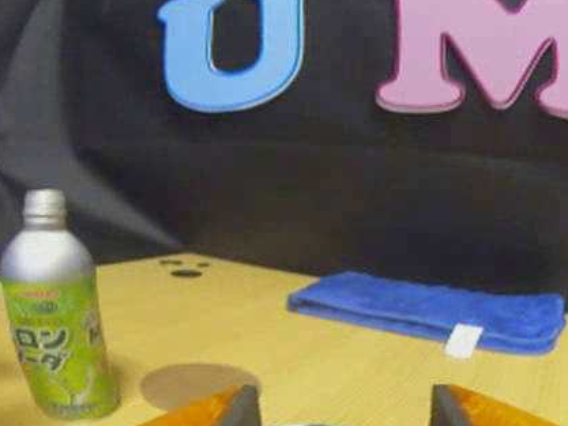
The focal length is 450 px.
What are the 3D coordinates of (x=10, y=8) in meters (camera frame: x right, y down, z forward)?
(-0.721, -0.623, 0.883)

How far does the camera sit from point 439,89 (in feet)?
1.834

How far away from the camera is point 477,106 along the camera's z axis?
53.6 centimetres

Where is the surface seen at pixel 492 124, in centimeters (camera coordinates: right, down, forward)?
(26.6, -13.9, 53.0)

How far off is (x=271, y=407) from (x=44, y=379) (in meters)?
0.174

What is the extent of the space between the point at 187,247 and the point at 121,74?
0.465 m

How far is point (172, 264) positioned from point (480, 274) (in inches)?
22.85

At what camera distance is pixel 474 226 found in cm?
58.8

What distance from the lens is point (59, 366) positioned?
0.250m

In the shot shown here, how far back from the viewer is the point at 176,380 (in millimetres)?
357

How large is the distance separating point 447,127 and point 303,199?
0.929 feet

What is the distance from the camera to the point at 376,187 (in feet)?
2.181

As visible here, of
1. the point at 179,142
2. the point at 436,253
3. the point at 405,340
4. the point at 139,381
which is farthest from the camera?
the point at 179,142

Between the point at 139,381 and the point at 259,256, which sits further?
the point at 259,256

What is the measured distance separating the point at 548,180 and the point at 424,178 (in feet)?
0.579

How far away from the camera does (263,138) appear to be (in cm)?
76.4

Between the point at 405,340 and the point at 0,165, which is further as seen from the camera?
the point at 0,165

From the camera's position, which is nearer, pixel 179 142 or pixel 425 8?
pixel 425 8

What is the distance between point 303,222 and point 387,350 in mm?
365

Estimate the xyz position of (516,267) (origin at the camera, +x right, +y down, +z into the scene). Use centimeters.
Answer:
(32.7, 8.0, 56.6)

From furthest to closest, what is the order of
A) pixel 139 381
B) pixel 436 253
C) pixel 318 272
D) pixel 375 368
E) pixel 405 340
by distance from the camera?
pixel 318 272
pixel 436 253
pixel 405 340
pixel 375 368
pixel 139 381

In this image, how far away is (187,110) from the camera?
2.804ft

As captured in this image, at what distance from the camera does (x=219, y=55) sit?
2.524 ft
